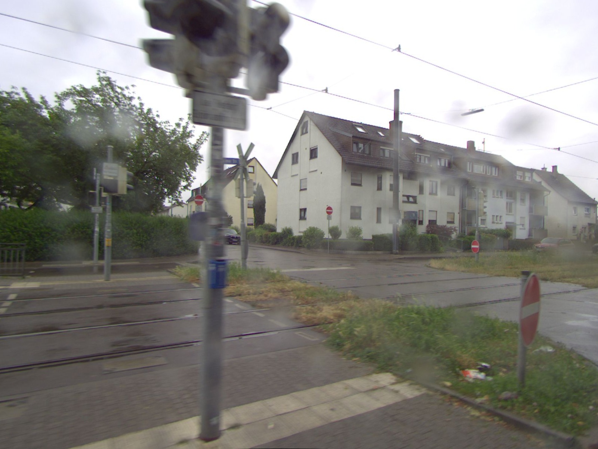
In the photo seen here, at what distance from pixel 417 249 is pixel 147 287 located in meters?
22.9

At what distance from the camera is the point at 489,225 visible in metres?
42.2

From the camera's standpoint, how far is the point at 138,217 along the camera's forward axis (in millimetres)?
17544

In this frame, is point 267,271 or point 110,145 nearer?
point 267,271

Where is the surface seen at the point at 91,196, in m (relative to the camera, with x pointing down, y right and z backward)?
(-1.13, -8.63, -14.94)

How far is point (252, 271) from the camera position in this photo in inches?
446

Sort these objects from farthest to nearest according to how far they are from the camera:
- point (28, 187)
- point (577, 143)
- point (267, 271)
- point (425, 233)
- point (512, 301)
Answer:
1. point (425, 233)
2. point (28, 187)
3. point (577, 143)
4. point (267, 271)
5. point (512, 301)

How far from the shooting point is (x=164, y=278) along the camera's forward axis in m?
10.5

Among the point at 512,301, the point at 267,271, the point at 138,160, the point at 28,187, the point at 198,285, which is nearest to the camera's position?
the point at 512,301

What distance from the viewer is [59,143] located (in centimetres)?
1636

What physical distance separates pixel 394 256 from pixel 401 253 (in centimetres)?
82

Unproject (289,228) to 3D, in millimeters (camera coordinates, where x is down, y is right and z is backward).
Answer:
(338, -900, -32783)

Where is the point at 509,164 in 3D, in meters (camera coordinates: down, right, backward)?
(-6.93, 25.39, -45.55)

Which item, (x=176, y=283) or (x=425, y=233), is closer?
(x=176, y=283)

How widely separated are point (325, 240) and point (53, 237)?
674 inches

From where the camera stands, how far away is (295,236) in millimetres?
30647

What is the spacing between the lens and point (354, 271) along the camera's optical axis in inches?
545

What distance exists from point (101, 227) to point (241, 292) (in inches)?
419

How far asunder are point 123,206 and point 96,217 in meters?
2.67

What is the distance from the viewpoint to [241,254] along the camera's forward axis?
38.4 ft

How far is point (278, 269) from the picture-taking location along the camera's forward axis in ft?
38.5

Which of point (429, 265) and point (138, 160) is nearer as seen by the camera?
point (429, 265)

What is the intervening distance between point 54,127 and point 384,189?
80.6 ft
